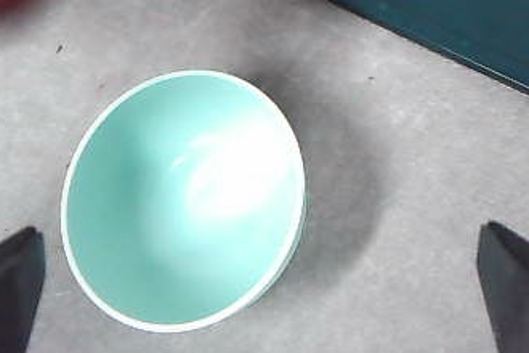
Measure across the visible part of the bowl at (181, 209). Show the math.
Actual size ≈ 12.1 cm
Edge pixels: (182, 73), (182, 331)
Apparent size = 331 - 73 = 258 px
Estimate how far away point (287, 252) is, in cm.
31.5
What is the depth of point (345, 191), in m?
0.362
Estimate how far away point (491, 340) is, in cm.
31.8
